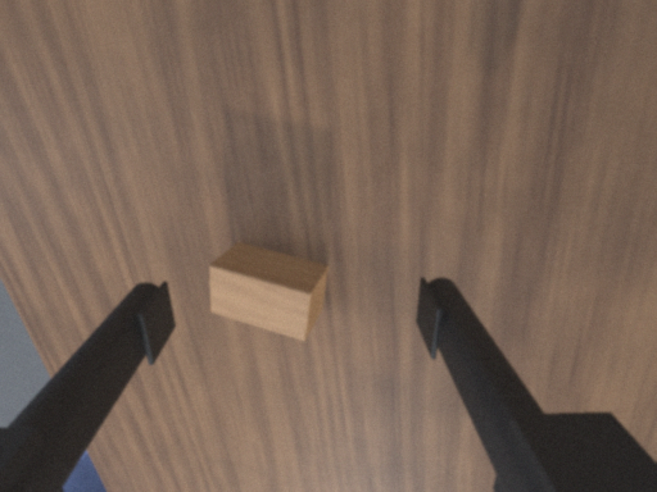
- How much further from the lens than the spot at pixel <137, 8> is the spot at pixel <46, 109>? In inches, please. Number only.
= 1.6
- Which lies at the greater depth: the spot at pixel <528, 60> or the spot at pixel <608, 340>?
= spot at pixel <608, 340>
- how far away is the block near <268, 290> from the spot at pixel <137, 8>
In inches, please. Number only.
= 6.1
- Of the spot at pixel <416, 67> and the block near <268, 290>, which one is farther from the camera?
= block near <268, 290>
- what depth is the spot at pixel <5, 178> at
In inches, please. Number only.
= 10.4
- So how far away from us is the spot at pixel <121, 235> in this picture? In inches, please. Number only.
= 10.0
